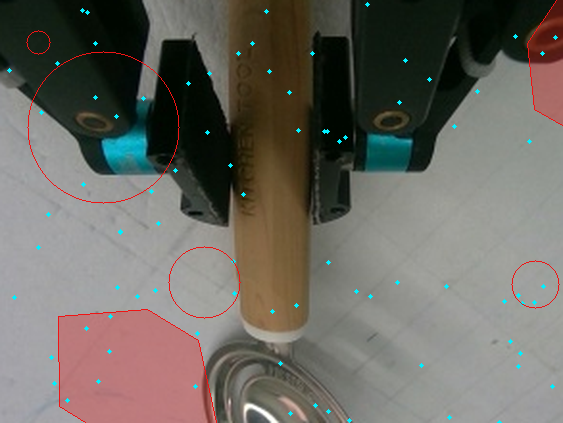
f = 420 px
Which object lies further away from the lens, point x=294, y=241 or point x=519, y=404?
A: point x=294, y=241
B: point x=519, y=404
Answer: B
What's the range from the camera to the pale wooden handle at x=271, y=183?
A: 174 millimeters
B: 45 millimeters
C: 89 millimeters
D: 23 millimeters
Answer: C
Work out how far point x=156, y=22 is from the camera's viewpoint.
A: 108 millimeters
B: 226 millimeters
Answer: A
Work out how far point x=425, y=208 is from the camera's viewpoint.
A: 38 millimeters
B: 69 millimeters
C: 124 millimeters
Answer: C
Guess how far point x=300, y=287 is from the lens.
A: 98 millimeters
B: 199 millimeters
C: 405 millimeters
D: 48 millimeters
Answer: A
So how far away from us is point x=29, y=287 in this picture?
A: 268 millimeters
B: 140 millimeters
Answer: B
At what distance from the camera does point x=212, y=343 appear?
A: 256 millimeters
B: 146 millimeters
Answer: B
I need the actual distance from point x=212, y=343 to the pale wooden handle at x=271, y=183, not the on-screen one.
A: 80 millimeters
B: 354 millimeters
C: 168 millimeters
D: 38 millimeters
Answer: A
